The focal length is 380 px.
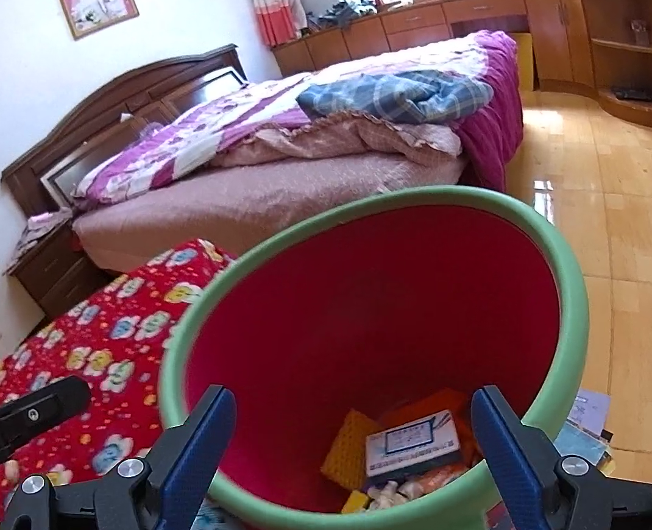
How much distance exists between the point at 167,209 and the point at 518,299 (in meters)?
1.06

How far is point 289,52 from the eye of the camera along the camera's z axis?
314.8 cm

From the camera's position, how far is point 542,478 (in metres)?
0.06

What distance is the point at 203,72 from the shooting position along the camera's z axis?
2597 mm

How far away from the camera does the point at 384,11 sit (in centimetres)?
249.0

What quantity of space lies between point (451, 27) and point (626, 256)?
7.487 feet

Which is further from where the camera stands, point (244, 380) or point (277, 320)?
point (277, 320)

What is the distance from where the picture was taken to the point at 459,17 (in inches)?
86.92

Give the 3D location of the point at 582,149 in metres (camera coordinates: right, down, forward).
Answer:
(1.162, -0.559, 1.382)

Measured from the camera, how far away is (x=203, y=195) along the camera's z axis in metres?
0.99

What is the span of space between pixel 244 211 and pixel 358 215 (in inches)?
22.64

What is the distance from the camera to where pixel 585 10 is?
1.43 m

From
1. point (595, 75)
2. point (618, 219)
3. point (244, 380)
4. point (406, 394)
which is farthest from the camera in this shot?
point (595, 75)

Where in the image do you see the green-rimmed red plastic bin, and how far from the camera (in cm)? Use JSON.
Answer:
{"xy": [559, 300], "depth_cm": 15.0}

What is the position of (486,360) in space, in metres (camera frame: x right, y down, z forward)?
(0.140, 0.083, 0.302)

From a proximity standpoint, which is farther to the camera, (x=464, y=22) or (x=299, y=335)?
(x=464, y=22)

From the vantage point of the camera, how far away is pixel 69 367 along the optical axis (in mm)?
317

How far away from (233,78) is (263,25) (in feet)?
2.44
